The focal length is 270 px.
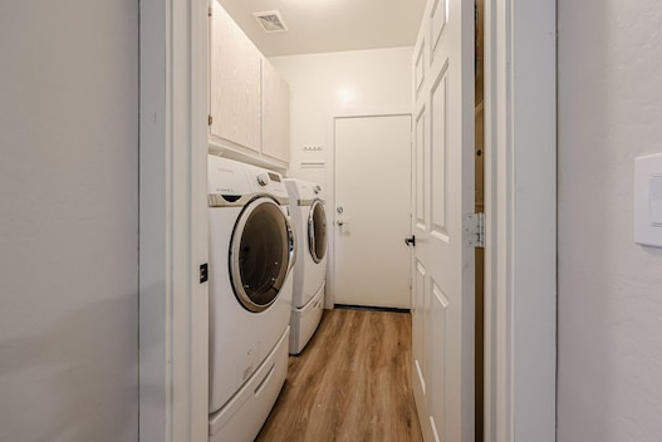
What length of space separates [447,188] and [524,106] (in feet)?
1.07

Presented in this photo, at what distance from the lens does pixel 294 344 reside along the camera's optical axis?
1.87 meters

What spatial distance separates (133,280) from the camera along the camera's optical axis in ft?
2.33

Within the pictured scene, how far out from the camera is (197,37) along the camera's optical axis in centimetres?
72

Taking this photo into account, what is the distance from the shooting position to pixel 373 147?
2.46 metres

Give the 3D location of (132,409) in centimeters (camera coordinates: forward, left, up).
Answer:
(72, 47, -45)

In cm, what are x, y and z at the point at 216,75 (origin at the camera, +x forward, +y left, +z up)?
(148, 60, 79)

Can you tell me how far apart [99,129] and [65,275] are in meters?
0.31

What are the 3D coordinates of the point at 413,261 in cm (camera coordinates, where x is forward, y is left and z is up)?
(143, -47, -22)

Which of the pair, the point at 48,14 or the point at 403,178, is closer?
the point at 48,14

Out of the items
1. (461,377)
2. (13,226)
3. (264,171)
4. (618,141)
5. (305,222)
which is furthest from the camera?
(305,222)

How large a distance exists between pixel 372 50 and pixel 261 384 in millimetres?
2694

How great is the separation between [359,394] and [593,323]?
4.34ft

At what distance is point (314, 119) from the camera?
2.59 meters

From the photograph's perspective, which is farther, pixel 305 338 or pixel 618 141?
pixel 305 338

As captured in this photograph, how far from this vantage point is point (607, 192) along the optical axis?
0.38 meters

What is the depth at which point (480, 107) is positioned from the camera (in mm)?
875

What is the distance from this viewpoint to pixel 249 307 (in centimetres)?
107

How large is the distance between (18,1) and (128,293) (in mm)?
585

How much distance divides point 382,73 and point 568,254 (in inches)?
95.7

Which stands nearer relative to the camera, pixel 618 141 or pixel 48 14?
pixel 618 141

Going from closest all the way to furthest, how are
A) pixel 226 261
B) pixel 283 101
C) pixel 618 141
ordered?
pixel 618 141, pixel 226 261, pixel 283 101

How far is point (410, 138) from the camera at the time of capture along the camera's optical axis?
2.37 m
